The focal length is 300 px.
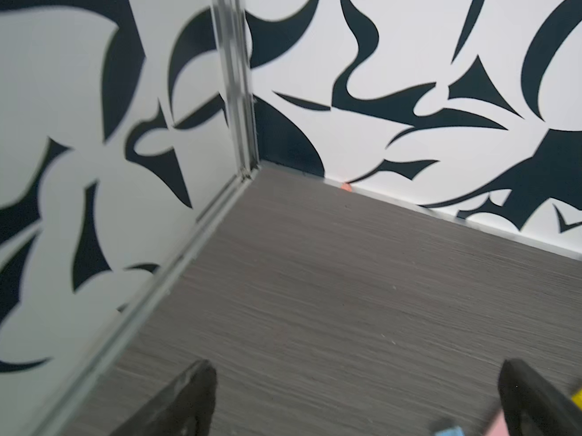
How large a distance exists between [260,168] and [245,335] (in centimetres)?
31.9

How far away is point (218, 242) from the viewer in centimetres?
47.9

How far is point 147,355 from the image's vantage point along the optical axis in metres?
0.37

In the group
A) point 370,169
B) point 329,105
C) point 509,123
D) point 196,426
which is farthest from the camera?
point 370,169

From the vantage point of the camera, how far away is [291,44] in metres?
0.45

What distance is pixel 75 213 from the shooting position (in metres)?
0.35

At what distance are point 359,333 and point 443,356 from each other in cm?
10.5

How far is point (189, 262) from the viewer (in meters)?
0.46

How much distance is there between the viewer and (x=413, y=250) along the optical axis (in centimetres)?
45.6

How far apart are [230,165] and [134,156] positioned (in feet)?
0.64

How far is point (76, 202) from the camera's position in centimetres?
34.4

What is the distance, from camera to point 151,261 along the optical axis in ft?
1.49

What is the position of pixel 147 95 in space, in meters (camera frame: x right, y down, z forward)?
(-0.161, -0.134, 0.385)

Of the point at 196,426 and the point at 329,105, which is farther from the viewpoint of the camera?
the point at 329,105

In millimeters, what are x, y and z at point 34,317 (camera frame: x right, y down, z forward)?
(-233, 87, 337)

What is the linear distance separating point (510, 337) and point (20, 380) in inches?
21.01

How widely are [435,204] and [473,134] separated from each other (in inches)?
5.47

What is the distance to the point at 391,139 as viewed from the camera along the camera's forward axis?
0.48m

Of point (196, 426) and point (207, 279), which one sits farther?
point (207, 279)

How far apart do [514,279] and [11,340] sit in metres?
0.60

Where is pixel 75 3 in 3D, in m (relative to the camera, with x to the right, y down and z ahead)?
(-0.180, -0.174, 0.296)

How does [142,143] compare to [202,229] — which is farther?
[202,229]

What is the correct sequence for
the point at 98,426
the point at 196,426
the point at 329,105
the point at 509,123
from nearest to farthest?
1. the point at 196,426
2. the point at 98,426
3. the point at 509,123
4. the point at 329,105
